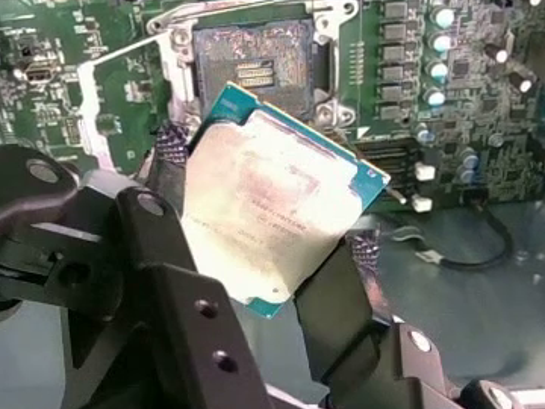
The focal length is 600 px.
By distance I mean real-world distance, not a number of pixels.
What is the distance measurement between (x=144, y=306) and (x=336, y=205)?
0.227 ft

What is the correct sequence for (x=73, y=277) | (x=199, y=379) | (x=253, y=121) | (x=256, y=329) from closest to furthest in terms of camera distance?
1. (x=199, y=379)
2. (x=73, y=277)
3. (x=253, y=121)
4. (x=256, y=329)

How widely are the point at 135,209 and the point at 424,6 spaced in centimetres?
24.1

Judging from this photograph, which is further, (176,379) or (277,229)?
(277,229)

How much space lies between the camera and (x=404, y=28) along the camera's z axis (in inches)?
11.97

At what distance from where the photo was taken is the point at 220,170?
141 mm

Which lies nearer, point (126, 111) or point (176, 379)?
point (176, 379)

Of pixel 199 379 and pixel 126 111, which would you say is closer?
pixel 199 379

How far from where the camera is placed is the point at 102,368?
91 millimetres

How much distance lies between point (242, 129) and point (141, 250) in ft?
0.172

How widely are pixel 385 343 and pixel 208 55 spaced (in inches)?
8.61

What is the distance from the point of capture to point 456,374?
258mm

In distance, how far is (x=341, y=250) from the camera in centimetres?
14.9

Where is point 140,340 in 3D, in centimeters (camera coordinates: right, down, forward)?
(-1.9, 2.0, 8.5)

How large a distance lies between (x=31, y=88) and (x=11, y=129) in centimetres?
2.7

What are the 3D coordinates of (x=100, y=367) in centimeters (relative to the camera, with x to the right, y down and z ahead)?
(-2.7, 2.6, 9.2)

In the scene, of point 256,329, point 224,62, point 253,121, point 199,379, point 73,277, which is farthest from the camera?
point 224,62

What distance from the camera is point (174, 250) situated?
9.9 cm

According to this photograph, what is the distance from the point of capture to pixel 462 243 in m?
0.338

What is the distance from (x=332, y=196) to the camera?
143mm

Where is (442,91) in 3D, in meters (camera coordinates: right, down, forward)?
(0.087, -0.058, 0.328)

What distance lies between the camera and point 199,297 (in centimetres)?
8.7

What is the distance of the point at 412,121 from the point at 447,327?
113 millimetres
